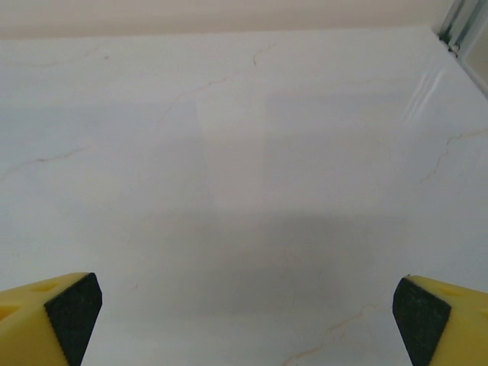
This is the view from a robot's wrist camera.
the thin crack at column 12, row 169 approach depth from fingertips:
17.5 centimeters
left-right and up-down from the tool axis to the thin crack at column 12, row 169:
21.2 centimeters to the left, 3.8 centimeters down
